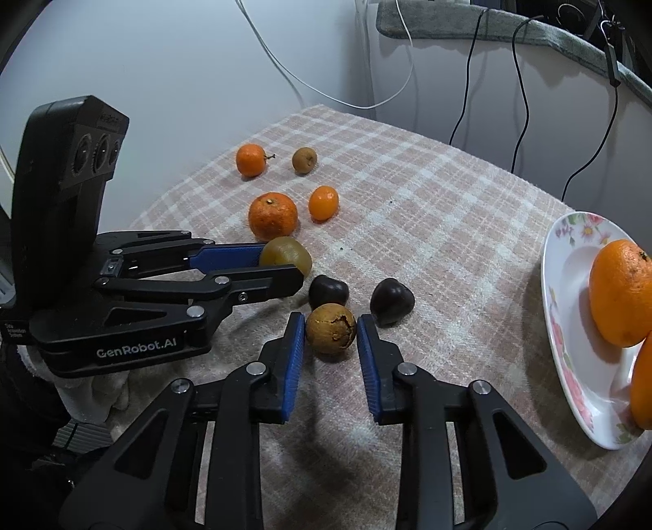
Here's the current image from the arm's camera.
greater camera distance (the surface at (199, 147), the surface at (294, 343)):
the surface at (199, 147)
the surface at (128, 302) distance to camera:
7.4 cm
the surface at (206, 177) z distance from camera:
28.3 cm
estimated 3D distance, the surface at (373, 235) to the surface at (459, 298):
7.5 cm
dist the surface at (199, 147) to the surface at (325, 352):
32.3 cm
